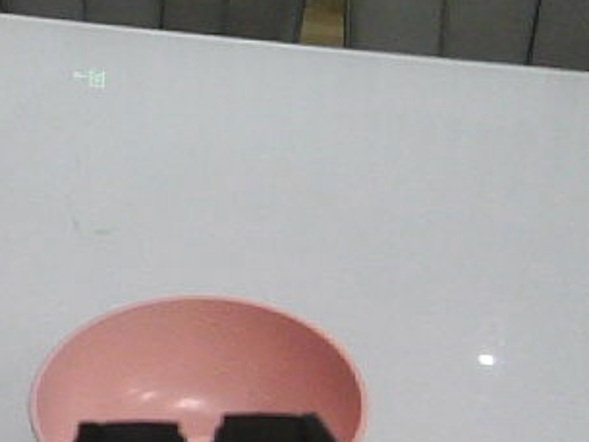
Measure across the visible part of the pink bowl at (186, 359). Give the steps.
Real size ≈ 13.1 cm
Edge pixels: (33, 389), (362, 389)
Apparent size = 362 - 33 = 329 px
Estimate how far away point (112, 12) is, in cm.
145.4
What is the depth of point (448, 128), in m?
0.745
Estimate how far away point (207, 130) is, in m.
0.744
